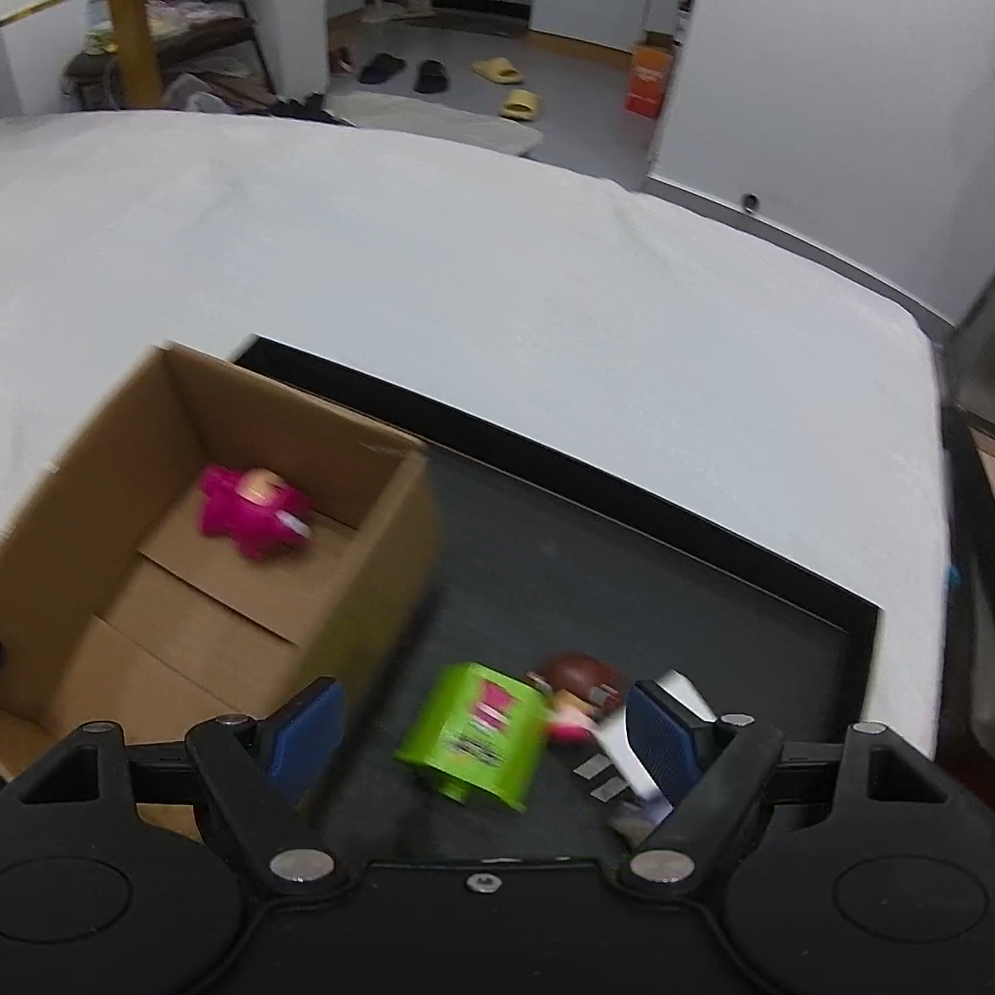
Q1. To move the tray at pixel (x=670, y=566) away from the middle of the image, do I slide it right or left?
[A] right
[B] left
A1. A

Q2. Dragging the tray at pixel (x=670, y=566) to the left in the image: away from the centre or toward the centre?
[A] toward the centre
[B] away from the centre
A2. A

